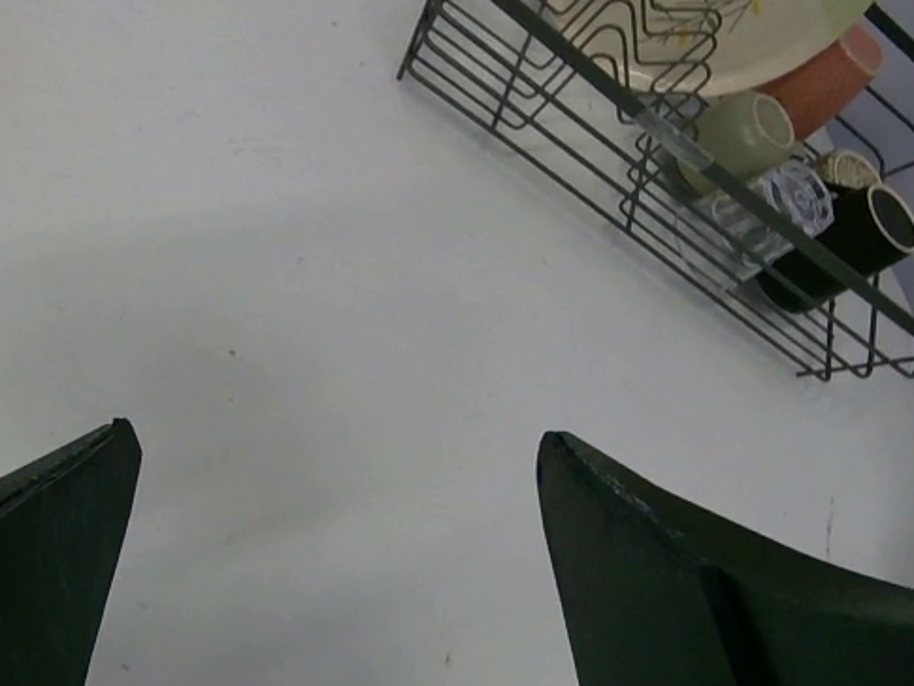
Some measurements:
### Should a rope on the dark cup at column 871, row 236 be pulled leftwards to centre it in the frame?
yes

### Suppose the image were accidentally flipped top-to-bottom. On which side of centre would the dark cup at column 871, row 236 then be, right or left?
right

